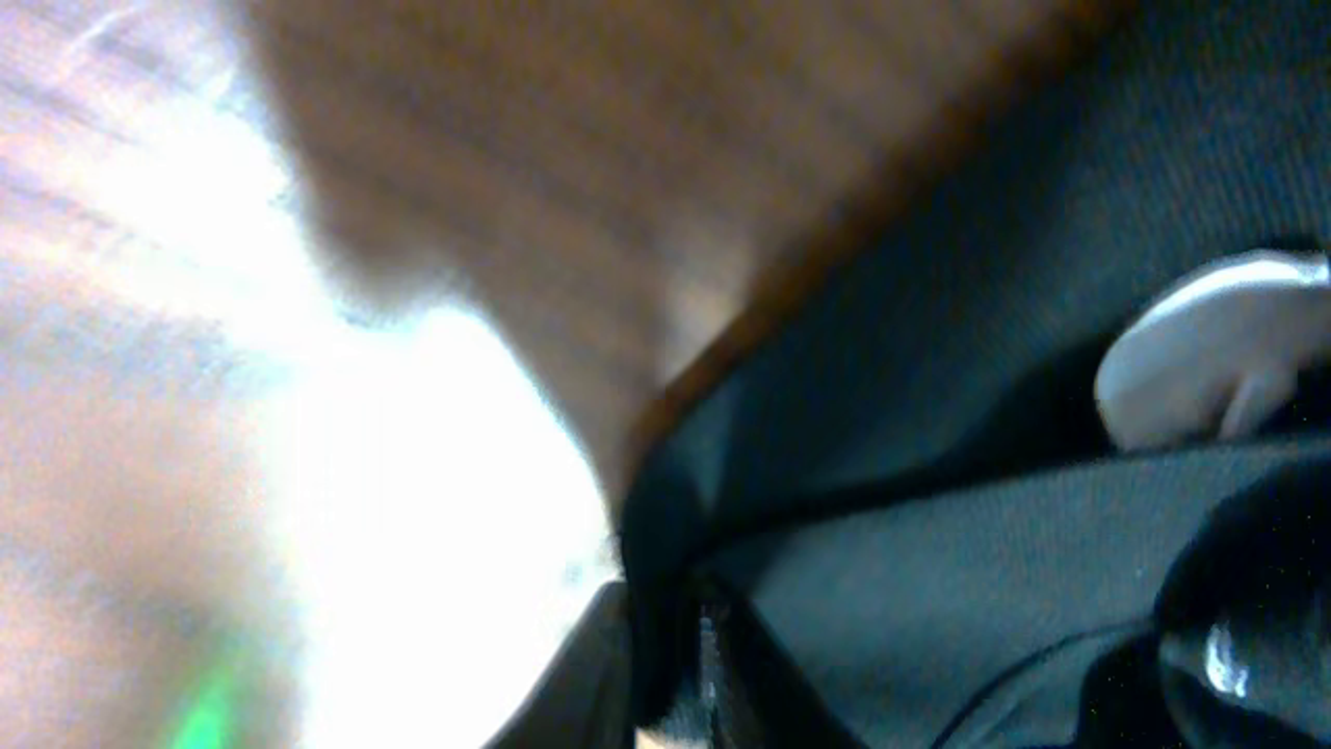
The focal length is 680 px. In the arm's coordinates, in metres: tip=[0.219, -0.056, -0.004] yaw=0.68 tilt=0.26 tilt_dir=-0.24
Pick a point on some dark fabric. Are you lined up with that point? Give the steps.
Dark fabric: at (1153, 169)
Where the gripper would land: (661, 594)
Error right in the image ≈ 0.052 m
Error up in the image ≈ 0.060 m
Image right, in the arm's axes = (cos(yaw), sin(yaw)) = (cos(0.68), sin(0.68)) = (0.778, 0.629)
Image up, in the arm's axes = (-sin(yaw), cos(yaw)) = (-0.629, 0.778)
Move = error right · image right + error up · image up = 0.052 · (0.778, 0.629) + 0.060 · (-0.629, 0.778) = (0.003, 0.079) m
Goal = tip + move = (0.219, -0.056) + (0.003, 0.079) = (0.222, 0.023) m
Length of the move = √(0.003² + 0.079²) = 0.079 m
Lined up (within 0.02 m)? 0.079 ≥ 0.02, so no
